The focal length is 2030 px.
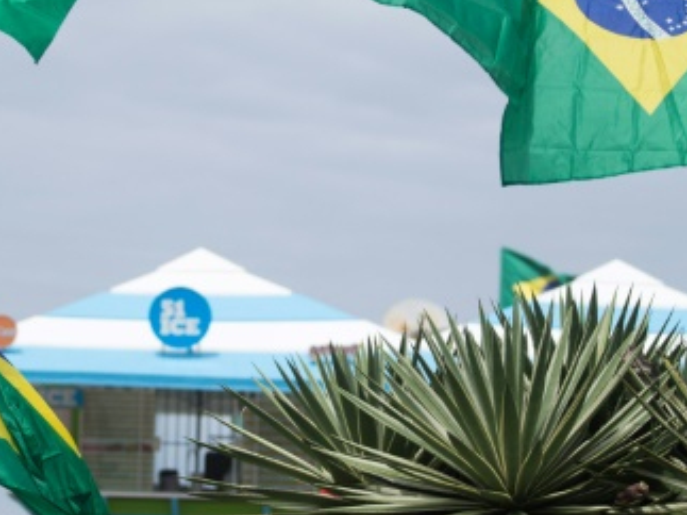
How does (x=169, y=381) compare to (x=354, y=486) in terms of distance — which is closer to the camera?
(x=354, y=486)

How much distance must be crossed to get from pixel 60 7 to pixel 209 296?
458 inches

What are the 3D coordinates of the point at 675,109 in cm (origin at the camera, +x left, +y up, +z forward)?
(-197, 88, 1202)

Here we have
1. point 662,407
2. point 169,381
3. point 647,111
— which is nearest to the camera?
point 662,407

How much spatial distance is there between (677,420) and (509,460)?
0.99 metres

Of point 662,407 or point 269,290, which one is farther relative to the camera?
point 269,290

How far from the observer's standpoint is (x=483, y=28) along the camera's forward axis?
11638mm

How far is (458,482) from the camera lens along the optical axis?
9.63 m

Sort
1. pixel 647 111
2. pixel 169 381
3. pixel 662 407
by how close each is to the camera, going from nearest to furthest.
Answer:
pixel 662 407
pixel 647 111
pixel 169 381

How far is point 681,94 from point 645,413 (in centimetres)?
280

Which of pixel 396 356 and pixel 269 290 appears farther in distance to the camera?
pixel 269 290

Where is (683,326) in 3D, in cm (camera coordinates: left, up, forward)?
(-387, -78, 2307)

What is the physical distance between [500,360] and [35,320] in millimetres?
12205

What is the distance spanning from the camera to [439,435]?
31.9 feet

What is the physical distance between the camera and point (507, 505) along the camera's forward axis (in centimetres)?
951

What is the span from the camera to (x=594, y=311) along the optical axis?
1064cm

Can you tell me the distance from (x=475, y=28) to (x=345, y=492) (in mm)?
3031

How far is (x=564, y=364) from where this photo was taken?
10171mm

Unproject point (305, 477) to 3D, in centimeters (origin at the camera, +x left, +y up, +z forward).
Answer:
(19, -111, 1034)

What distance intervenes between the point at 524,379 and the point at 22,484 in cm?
244

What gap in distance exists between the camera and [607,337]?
34.2ft

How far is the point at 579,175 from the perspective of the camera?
11.9 meters

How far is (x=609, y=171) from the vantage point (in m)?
11.9
